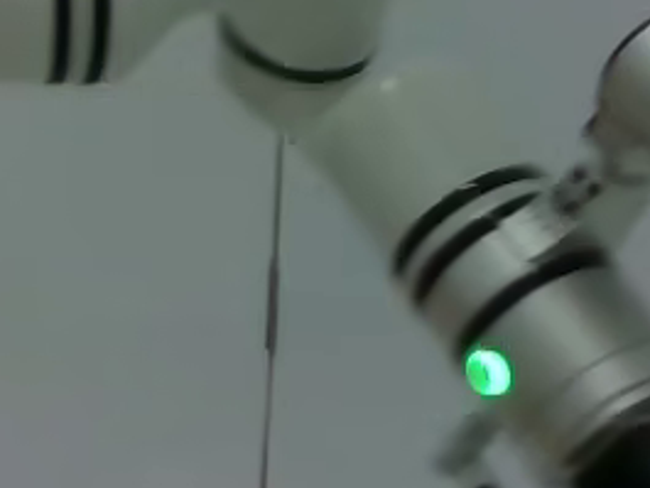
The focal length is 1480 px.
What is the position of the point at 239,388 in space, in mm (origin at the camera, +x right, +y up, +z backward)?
(-43, -73, -746)

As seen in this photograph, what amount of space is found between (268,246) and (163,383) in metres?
0.087

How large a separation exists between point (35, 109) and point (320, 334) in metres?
0.181

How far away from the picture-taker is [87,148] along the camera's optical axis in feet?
2.377

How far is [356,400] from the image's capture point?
757 mm

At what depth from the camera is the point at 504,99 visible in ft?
2.493

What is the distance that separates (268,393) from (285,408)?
0.012 m

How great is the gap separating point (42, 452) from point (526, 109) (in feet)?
0.982

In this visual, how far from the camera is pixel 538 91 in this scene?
0.762m

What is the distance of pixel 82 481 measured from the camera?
0.740 m

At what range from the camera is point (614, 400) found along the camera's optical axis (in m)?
0.462

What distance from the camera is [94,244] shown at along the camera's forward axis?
2.393ft

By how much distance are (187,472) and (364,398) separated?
0.097 meters

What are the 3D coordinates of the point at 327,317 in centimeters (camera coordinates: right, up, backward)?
(0.1, -3.7, -75.1)

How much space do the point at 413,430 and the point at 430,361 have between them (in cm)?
3.6

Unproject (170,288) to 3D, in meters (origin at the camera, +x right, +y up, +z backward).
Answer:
(-0.077, -0.022, -0.736)

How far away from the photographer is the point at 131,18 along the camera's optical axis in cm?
45.1

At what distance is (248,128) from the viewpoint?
734 millimetres
